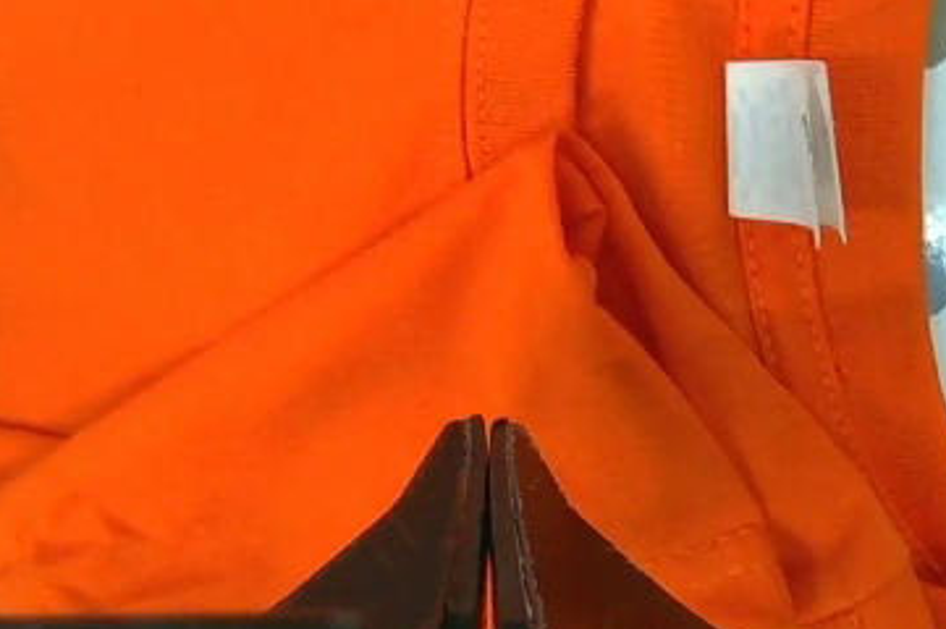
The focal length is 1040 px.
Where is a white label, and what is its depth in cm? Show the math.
Position in the image: (782, 140)
Edges: (782, 62), (787, 225)
Size in the image = sqrt((787 - 782)^2 + (225 - 62)^2) = 163 px
Real size: about 2.5 cm
Distance from the camera = focal length * real size / size in the image = 1040 * 2.5 / 163 = 16.0 cm
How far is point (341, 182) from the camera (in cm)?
19.3
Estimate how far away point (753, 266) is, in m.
0.18
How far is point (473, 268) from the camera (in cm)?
18.2
